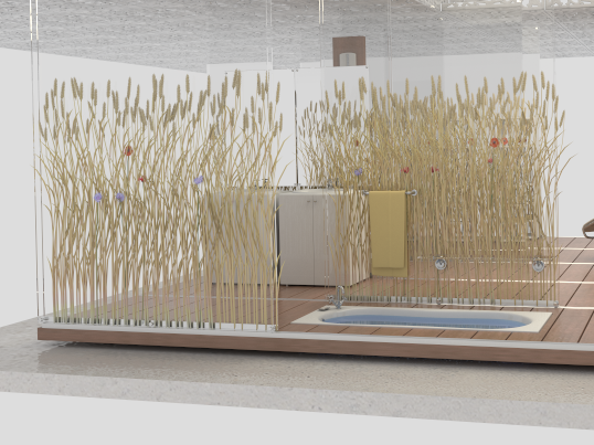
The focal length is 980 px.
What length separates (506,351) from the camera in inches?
234

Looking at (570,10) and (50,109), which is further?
(570,10)

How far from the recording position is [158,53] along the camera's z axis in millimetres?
6655

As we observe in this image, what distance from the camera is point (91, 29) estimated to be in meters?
6.83

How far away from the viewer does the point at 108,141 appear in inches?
270

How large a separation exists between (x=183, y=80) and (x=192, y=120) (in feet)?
0.92

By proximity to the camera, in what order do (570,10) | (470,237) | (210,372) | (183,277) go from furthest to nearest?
(570,10)
(470,237)
(183,277)
(210,372)

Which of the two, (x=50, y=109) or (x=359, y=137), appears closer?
(x=50, y=109)

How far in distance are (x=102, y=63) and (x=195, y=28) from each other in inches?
29.5

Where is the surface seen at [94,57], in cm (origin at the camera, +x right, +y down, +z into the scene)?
(-139, -114, 685)

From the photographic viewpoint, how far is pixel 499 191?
7109mm

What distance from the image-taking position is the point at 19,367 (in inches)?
259

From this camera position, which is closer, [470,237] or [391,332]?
[391,332]

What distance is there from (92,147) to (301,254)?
2290 millimetres

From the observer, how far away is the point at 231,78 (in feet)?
21.2

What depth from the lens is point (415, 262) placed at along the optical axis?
740cm

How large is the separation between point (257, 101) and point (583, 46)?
11.6m

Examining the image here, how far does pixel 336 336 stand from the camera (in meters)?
6.37

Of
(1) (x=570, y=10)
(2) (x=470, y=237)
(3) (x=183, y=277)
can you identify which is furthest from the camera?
(1) (x=570, y=10)

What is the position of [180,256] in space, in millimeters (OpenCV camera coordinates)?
(-777, 225, 6722)

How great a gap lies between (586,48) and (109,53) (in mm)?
12027

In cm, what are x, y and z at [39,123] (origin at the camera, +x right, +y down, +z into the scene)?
(-181, -70, 705)

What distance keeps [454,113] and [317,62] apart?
2.06m
